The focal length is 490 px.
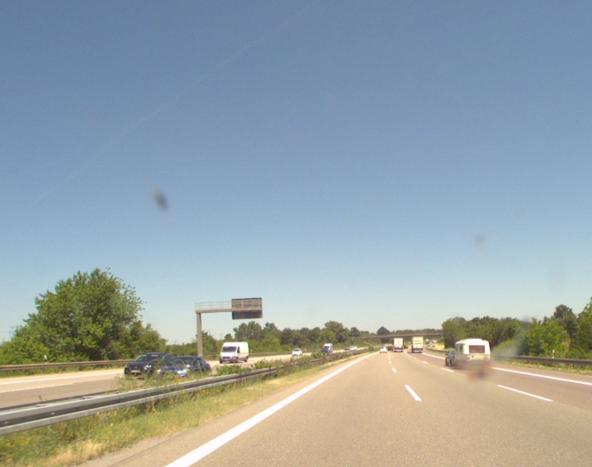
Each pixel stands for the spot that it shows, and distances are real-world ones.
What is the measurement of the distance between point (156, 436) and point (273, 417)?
2771 mm

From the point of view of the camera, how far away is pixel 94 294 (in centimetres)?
4887

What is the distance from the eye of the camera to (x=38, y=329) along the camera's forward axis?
45625mm

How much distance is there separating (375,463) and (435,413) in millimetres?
5136

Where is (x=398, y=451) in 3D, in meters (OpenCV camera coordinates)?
(1.49, 3.11, 6.64)

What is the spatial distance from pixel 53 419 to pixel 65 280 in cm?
4364

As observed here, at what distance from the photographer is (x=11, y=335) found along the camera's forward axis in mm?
45316

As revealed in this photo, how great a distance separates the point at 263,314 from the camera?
68.2m

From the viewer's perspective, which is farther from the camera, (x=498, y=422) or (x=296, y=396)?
(x=296, y=396)

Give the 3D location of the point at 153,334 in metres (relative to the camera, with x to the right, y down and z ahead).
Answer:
(-16.93, 12.20, 60.60)

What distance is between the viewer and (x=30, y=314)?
48423mm

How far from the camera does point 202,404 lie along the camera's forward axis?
12.0m

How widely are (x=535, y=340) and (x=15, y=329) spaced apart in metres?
51.7

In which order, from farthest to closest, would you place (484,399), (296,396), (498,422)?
1. (296,396)
2. (484,399)
3. (498,422)

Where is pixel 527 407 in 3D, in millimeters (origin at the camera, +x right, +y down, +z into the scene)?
(5796, 4197, 11130)

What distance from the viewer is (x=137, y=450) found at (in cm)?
756

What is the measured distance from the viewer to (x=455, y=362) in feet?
119

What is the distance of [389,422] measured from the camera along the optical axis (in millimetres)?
9309

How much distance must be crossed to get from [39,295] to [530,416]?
47.0m

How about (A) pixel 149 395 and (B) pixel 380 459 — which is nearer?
(B) pixel 380 459

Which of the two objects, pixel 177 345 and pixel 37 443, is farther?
pixel 177 345

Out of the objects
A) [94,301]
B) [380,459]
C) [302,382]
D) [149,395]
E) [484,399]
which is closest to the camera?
[380,459]

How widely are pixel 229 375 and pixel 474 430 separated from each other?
34.8 ft
